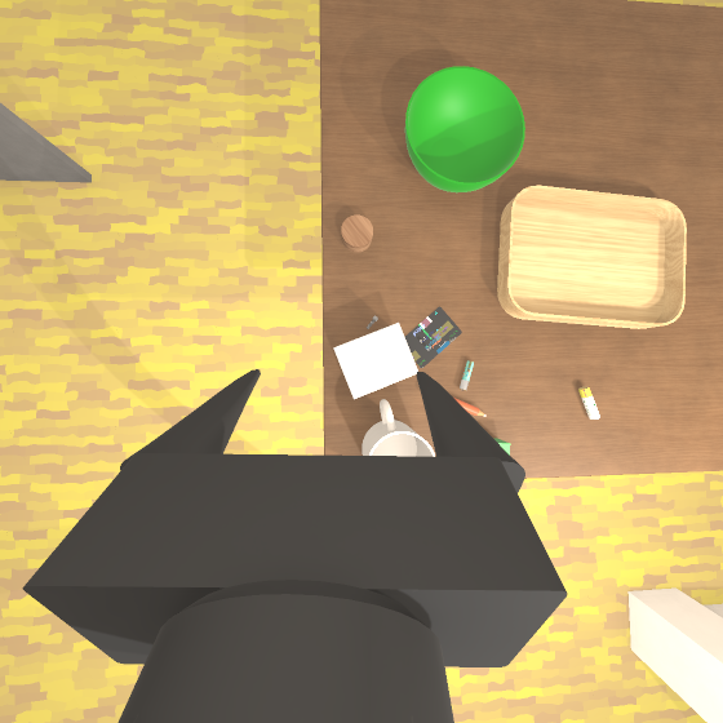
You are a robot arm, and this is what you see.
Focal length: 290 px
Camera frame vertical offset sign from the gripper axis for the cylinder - Up.
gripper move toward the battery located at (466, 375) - 0.17m to the right / 0.17m down / 0.25m forward.
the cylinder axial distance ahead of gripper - 0.35m.
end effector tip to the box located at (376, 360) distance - 0.26m.
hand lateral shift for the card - 0.12m to the right.
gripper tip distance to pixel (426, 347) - 0.33m.
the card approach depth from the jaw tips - 0.29m.
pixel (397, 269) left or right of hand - Right.
